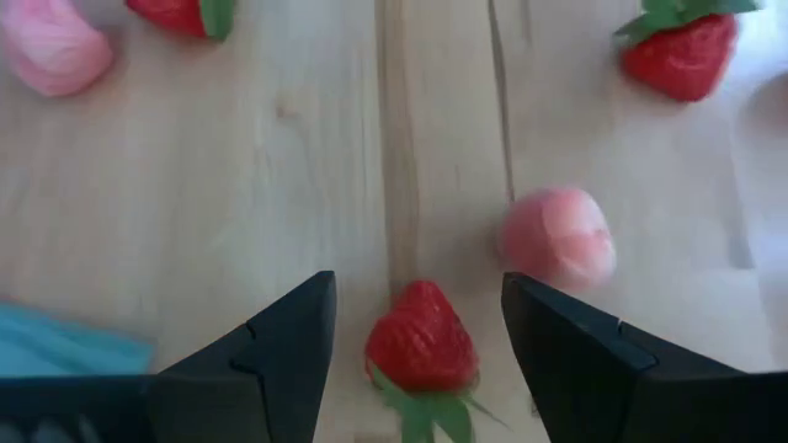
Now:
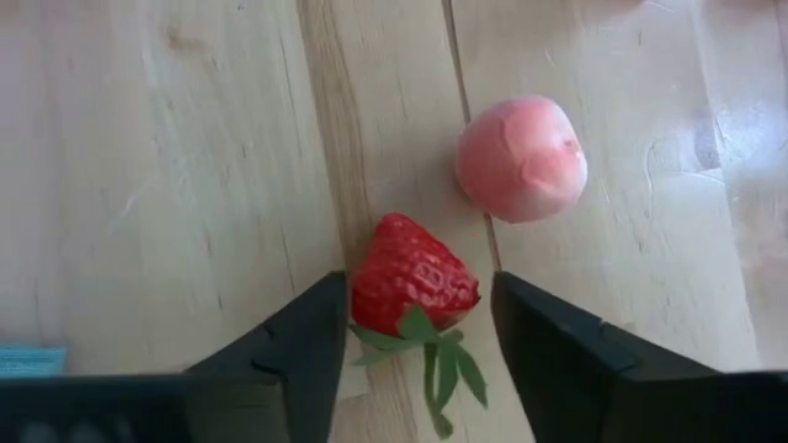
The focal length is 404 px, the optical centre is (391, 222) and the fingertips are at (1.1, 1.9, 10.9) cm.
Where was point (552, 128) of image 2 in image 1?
[585, 217]
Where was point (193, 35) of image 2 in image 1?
[295, 109]
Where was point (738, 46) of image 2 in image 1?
[772, 163]
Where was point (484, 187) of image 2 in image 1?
[518, 256]
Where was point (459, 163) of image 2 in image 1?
[499, 234]
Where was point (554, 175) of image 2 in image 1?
[583, 257]
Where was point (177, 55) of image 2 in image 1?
[281, 124]
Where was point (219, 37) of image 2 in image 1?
[314, 113]
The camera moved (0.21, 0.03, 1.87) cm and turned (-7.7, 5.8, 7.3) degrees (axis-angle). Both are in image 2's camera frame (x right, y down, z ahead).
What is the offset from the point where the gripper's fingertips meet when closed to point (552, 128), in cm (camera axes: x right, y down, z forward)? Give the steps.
In image 1: (585, 217)
Lens distortion: small
Corrected for the turn = (585, 217) rotated by (7.7, -5.8, -7.3) degrees = (534, 142)
Disparity in x = 534 - 552 = -18 px
Pixels from centre = 534 - 391 = 143 px
Depth = (focal length * move right - pixels from centre * move ahead) / disparity = (404 * 0.21 - 143 * 1.87) / (-18) = (84.84 - 267.41) / (-18) = -182.57 / (-18) = 10.1 cm
Right of the camera = (x - centre x) * depth / focal length = (552 - 391) * 10.1 / 404 = 4.0 cm
Down from the camera = (y - centre y) * depth / focal length = (128 - 222) * 10.1 / 404 = -2.4 cm
From the fingertips = (right, down, depth) - fingertips = (4.0, -2.4, 10.1) - (1.1, 1.9, 10.9) = (2.9, -4.3, -0.8) cm
Would the fingertips close on that exact spot? no
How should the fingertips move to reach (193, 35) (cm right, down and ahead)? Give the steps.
In image 1: (295, 109)
Lens distortion: small
Corrected for the turn = (295, 109) rotated by (7.7, -5.8, -7.3) degrees = (226, 60)
Disparity in x = 226 - 193 = 33 px
Pixels from centre = 226 - 391 = -165 px
Depth = (focal length * move right - pixels from centre * move ahead) / disparity = (404 * 0.21 - (-165) * 1.87) / 33 = (84.84 - (-308.55)) / 33 = 393.39 / 33 = 11.9 cm
Right of the camera = (x - centre x) * depth / focal length = (193 - 391) * 11.9 / 404 = -5.8 cm
Down from the camera = (y - centre y) * depth / focal length = (35 - 222) * 11.9 / 404 = -5.5 cm
From the fingertips = (right, down, depth) - fingertips = (-5.8, -5.5, 11.9) - (1.1, 1.9, 10.9) = (-6.9, -7.4, 1.0) cm
Would the fingertips close on that exact spot? no
